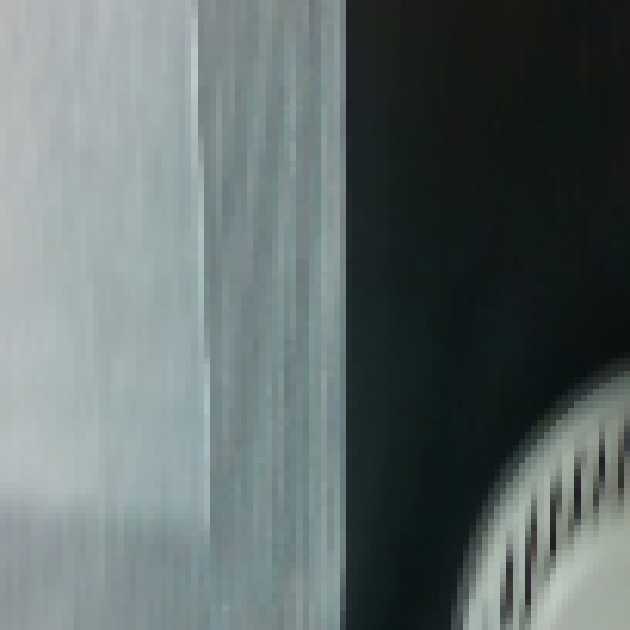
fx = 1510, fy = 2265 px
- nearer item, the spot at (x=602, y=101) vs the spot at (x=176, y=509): spot at (x=602, y=101)
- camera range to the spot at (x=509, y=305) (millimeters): 418
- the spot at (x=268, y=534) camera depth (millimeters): 454
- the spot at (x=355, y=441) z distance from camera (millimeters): 440
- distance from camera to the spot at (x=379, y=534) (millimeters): 445
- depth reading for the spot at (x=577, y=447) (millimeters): 400
